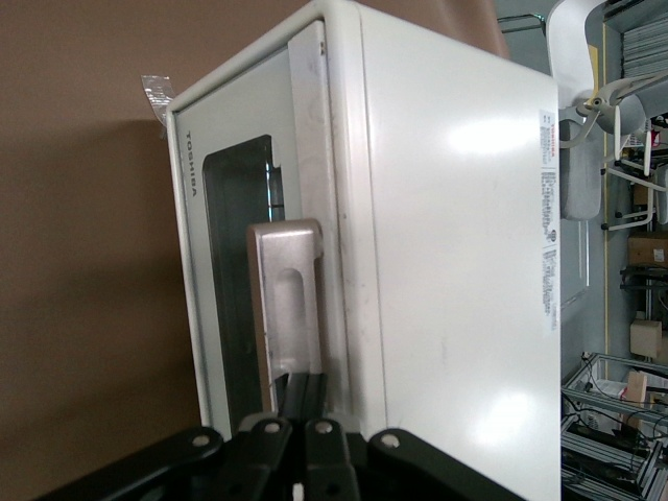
From this vantage point, how far off is the oven door at x=235, y=262? Answer in centimeters. -> 22.9
Nearer to camera: the spot at x=213, y=78, or the spot at x=219, y=470? -> spot at x=219, y=470
Give the depth of the spot at x=88, y=431 relative to the camera. Answer in centimeters. -> 27.2
quick check: the spot at x=32, y=326 or the spot at x=141, y=385 closer to cam? -> spot at x=32, y=326
